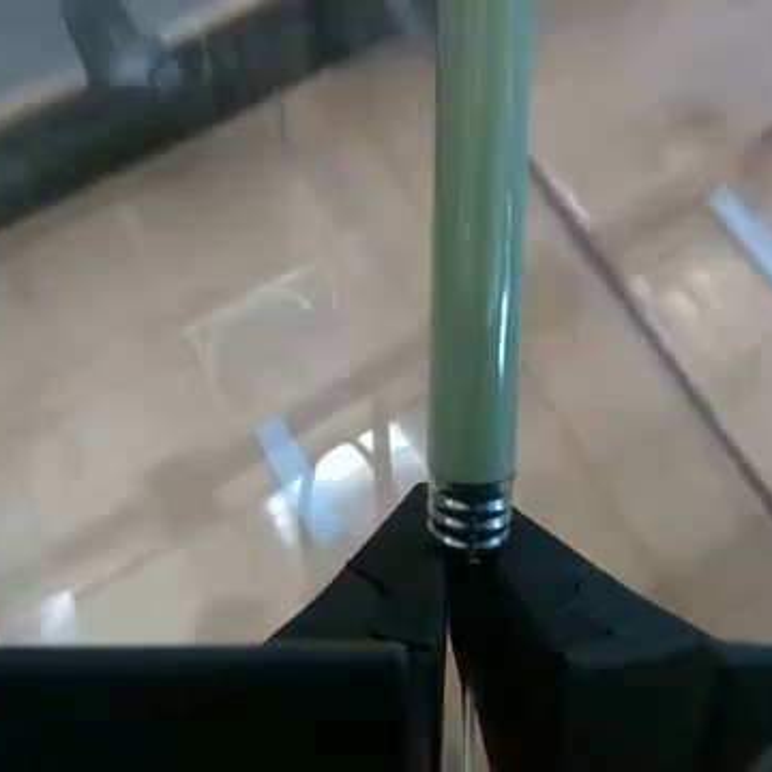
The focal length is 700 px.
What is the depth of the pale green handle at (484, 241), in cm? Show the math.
Real size: about 1.0 cm
Edges: (435, 240), (523, 242)
Size in pixels = sqrt((523 - 435)^2 + (242 - 240)^2) = 88 px
Distance from the camera = focal length * real size / size in pixels = 700 * 1.0 / 88 = 8.0 cm
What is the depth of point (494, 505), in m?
0.09
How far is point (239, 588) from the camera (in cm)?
18.7
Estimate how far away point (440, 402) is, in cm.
8.5
